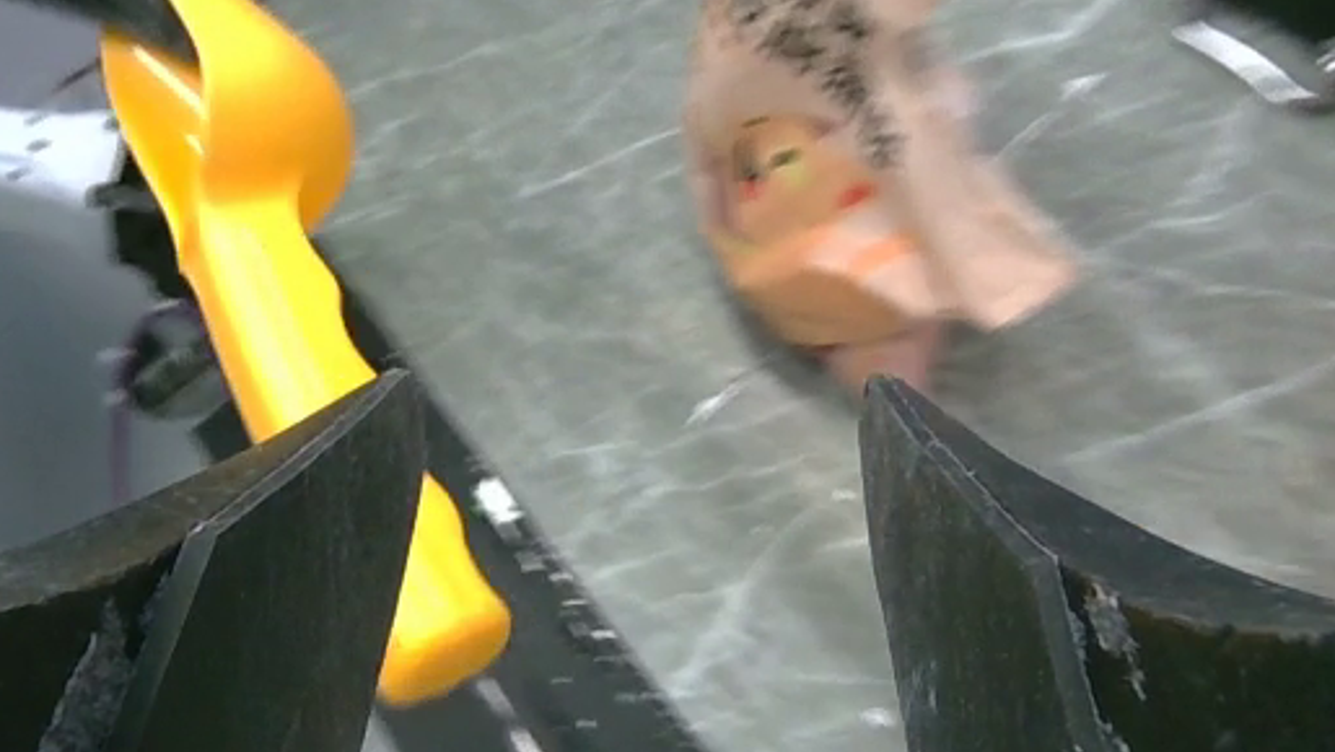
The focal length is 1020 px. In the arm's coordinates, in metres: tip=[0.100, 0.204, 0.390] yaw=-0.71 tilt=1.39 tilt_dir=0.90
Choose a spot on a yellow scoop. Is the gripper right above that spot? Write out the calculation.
Yellow scoop: pixel (244, 143)
Spot straight below the gripper: (828, 701)
Offset right in the image ≈ -0.097 m
Offset up in the image ≈ 0.076 m
Image right, in the arm's axes = (cos(yaw), sin(yaw)) = (cos(-0.71), sin(-0.71)) = (0.758, -0.652)
Image up, in the arm's axes = (-sin(yaw), cos(yaw)) = (0.652, 0.758)
Move = offset right × image right + offset up × image up = -0.097 × (0.758, -0.652) + 0.076 × (0.652, 0.758) = (-0.024, 0.121) m
Target = tip + move = (0.100, 0.204) + (-0.024, 0.121) = (0.076, 0.325) m
Length of the move = √((-0.024)² + 0.121²) = 0.123 m
Lined up (within 0.02 m)? 0.123 ≥ 0.02, so no
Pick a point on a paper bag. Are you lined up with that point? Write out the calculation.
Paper bag: pixel (859, 224)
Spot straight below the gripper: (828, 701)
Offset right in the image ≈ 0.034 m
Offset up in the image ≈ 0.202 m
Image right, in the arm's axes = (cos(yaw), sin(yaw)) = (cos(-0.71), sin(-0.71)) = (0.758, -0.652)
Image up, in the arm's axes = (-sin(yaw), cos(yaw)) = (0.652, 0.758)
Move = offset right × image right + offset up × image up = 0.034 × (0.758, -0.652) + 0.202 × (0.652, 0.758) = (0.157, 0.131) m
Target = tip + move = (0.100, 0.204) + (0.157, 0.131) = (0.257, 0.335) m
Length of the move = √(0.157² + 0.131²) = 0.204 m
Lined up (within 0.02 m)? 0.204 ≥ 0.02, so no
